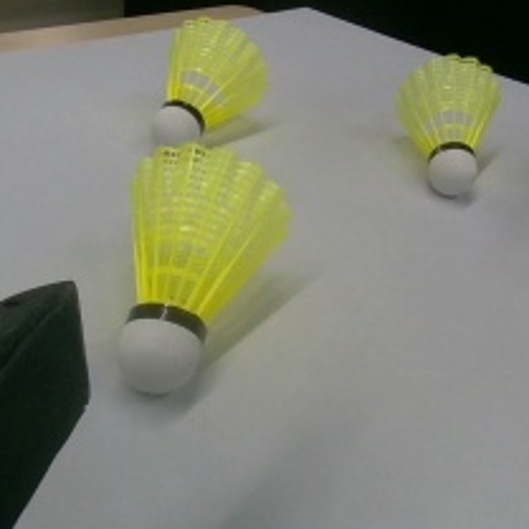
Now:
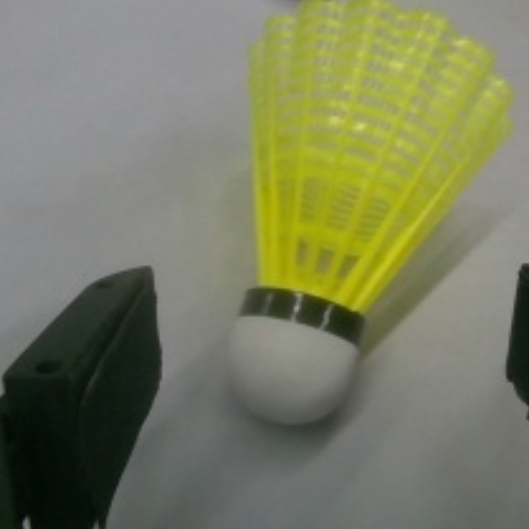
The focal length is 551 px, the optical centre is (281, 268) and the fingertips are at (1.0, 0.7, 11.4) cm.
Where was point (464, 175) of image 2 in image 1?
[260, 239]
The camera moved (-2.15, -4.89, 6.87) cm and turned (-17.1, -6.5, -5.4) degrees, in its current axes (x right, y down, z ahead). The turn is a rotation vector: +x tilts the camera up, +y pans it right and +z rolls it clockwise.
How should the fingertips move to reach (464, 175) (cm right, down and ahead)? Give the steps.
Same point in image 1: (260, 239)
Lens distortion: small
Corrected for the turn = (260, 239) rotated by (17.1, 6.5, 5.4) degrees = (335, 67)
Disparity in x = 335 - 464 = -129 px
Pixels from centre = 335 - 281 = 54 px
Depth = (focal length * move right - pixels from centre * move ahead) / disparity = (551 * (-2.15) - 54 * 6.87) / (-129) = (-1184.65 - 370.98) / (-129) = -1555.63 / (-129) = 12.1 cm
Right of the camera = (x - centre x) * depth / focal length = (464 - 281) * 12.1 / 551 = 4.0 cm
Down from the camera = (y - centre y) * depth / focal length = (175 - 268) * 12.1 / 551 = -2.0 cm
Offset = (right, down, depth) - fingertips = (4.0, -2.0, 12.1) - (1.0, 0.7, 11.4) = (3.0, -2.7, 0.7) cm
Would the fingertips close on that exact spot? no
